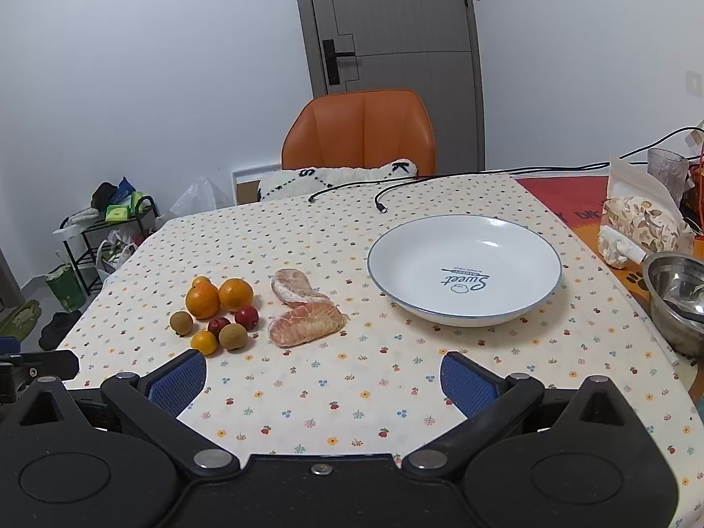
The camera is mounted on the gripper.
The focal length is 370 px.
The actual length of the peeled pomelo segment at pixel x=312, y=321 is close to 7.1 centimetres.
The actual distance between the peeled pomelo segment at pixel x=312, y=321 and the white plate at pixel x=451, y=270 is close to 17.0 centimetres.
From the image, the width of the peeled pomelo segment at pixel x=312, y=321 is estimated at 3.6 centimetres.
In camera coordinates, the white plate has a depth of 39.7 centimetres.
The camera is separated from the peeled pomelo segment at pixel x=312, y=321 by 34.6 centimetres.
